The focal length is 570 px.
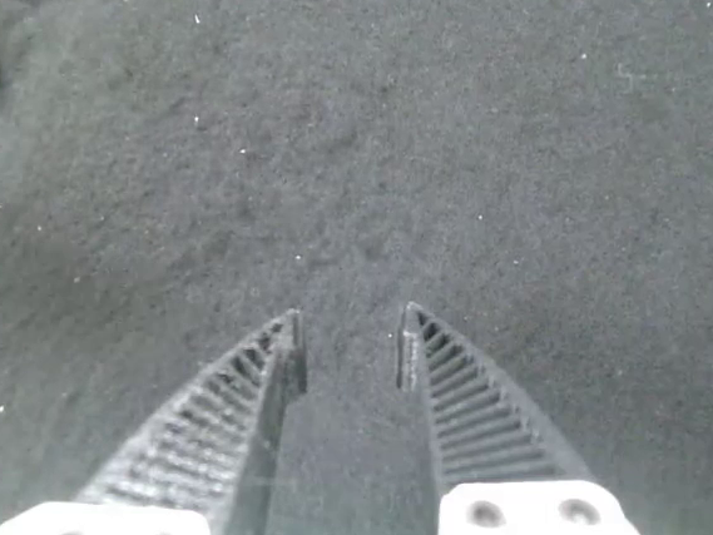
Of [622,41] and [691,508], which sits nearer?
[691,508]

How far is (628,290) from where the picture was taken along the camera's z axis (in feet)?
0.548

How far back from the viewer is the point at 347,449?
16.5 cm

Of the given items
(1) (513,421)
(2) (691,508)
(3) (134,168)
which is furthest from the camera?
(3) (134,168)

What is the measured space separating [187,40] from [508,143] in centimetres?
12.7

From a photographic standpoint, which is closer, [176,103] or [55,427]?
[55,427]

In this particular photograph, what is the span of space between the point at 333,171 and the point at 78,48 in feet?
0.391

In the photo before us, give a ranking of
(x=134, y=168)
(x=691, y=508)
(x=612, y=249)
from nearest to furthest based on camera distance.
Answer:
(x=691, y=508), (x=612, y=249), (x=134, y=168)

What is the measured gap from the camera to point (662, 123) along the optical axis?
0.180 m

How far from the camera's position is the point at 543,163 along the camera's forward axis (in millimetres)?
182

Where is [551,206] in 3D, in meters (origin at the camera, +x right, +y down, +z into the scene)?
(0.061, -0.019, 0.178)

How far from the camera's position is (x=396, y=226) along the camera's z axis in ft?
0.600

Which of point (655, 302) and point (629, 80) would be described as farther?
point (629, 80)

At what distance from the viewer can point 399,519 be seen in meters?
0.158

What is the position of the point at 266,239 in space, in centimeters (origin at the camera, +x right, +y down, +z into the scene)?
(-3.0, -0.9, 18.8)

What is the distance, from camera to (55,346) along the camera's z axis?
18.7 centimetres

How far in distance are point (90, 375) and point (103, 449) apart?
0.077 feet

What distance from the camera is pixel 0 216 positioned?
205 mm

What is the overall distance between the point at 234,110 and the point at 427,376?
0.136 m

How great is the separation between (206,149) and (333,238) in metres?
0.059

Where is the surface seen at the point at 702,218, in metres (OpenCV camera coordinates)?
(0.103, -0.015, 0.170)

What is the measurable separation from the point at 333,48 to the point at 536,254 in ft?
0.342

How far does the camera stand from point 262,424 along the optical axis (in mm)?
99
